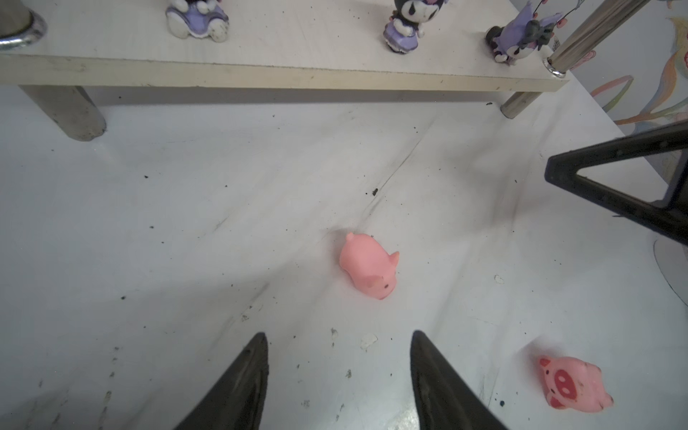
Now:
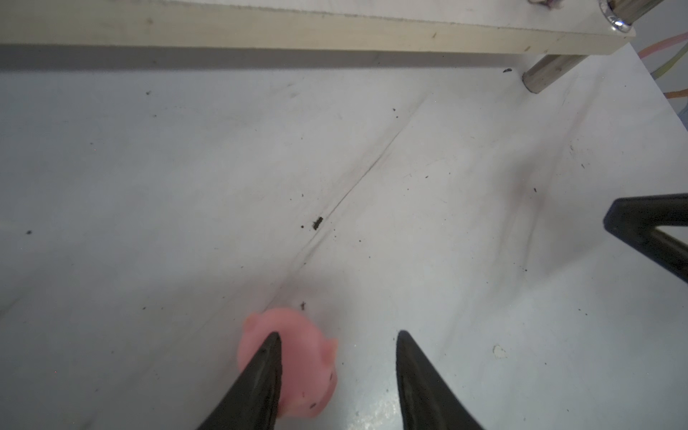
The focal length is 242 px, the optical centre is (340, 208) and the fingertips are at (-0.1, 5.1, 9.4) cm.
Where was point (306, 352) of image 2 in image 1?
[381, 257]
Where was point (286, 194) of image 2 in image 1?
[355, 175]
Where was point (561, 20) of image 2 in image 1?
[517, 72]
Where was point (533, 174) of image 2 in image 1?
[513, 171]
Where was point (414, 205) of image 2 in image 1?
[433, 185]
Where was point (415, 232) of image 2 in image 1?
[435, 202]
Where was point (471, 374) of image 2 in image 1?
[481, 291]
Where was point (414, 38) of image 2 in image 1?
[428, 83]
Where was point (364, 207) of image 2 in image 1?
[402, 184]
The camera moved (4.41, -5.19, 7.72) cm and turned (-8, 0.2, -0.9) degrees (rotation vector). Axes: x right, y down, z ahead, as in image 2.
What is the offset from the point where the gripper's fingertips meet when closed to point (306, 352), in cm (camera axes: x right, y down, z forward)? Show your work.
Match in image 1: (381, 257)
Lens distortion: small
Corrected for the turn = (381, 257) rotated by (8, -0.2, 0.9) degrees = (379, 223)
Disparity in y = 223 − 352 = -129 px
Pixels from centre = 223 − 208 = 15 px
Depth = (focal length × move down − pixels from centre × move ahead) / disparity = (242 × (-5.19) − 15 × 7.72) / (-129) = (-1255.98 − 115.8) / (-129) = -1371.78 / (-129) = 10.6 cm
Right of the camera ≈ -1.5 cm
Down from the camera ≈ 5.9 cm
From the fingertips = (right, down, depth) − fingertips = (-1.5, 5.9, 10.6) − (-0.1, 5.1, 9.4) = (-1.4, 0.8, 1.2) cm
Between the fingers? maybe
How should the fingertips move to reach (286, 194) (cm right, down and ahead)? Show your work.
Match in image 1: (355, 175)
Lens distortion: small
Corrected for the turn = (355, 175) rotated by (8, -0.2, 0.9) degrees = (355, 140)
Disparity in x = 355 − 286 = 69 px
Pixels from centre = 355 − 340 = 15 px
Depth = (focal length × move right − pixels from centre × move ahead) / disparity = (242 × 4.41 − 15 × 7.72) / 69 = (1067.22 − 115.8) / 69 = 951.42 / 69 = 13.8 cm
Right of the camera = (x − centre x) × depth / focal length = (286 − 340) × 13.8 / 242 = -3.1 cm
Down from the camera = (y − centre y) × depth / focal length = (194 − 208) × 13.8 / 242 = -0.8 cm
From the fingertips = (right, down, depth) − fingertips = (-3.1, -0.8, 13.8) − (-0.1, 5.1, 9.4) = (-3.0, -5.9, 4.4) cm
Between the fingers? no
